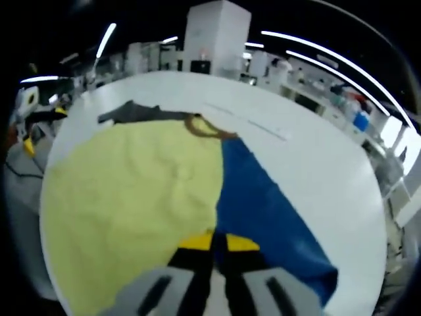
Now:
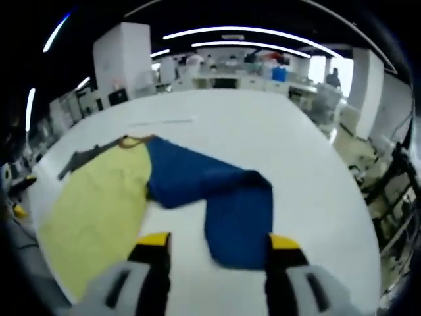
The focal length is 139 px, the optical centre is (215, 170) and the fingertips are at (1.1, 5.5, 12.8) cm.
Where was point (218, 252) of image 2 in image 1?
out of view
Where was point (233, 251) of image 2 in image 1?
out of view
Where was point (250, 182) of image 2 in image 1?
[325, 278]
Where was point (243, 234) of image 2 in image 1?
out of view
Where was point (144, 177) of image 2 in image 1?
[206, 202]
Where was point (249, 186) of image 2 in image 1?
[321, 281]
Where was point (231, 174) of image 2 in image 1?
[319, 264]
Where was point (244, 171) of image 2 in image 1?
[330, 267]
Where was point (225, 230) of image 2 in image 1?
out of view
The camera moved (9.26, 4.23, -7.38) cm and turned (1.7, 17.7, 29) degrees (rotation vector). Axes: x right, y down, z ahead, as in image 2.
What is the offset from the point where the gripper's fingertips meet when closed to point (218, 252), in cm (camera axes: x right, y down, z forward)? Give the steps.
Match in image 1: out of view, so can't triangulate
Depth by eye ≈ 13.8 cm
Right of the camera ≈ 0.3 cm
Down from the camera ≈ 9.3 cm
Offset = (right, down, depth) - fingertips = (0.3, 9.3, 13.8) - (1.1, 5.5, 12.8) = (-0.8, 3.8, 1.0) cm
Between the fingers? no
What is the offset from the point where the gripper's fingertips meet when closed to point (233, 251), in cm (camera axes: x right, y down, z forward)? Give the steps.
Match in image 1: out of view, so can't triangulate
Depth by eye ≈ 13.8 cm
Right of the camera ≈ 2.0 cm
Down from the camera ≈ 9.2 cm
Offset = (right, down, depth) - fingertips = (2.0, 9.2, 13.8) - (1.1, 5.5, 12.8) = (0.9, 3.7, 1.0) cm
Between the fingers? no
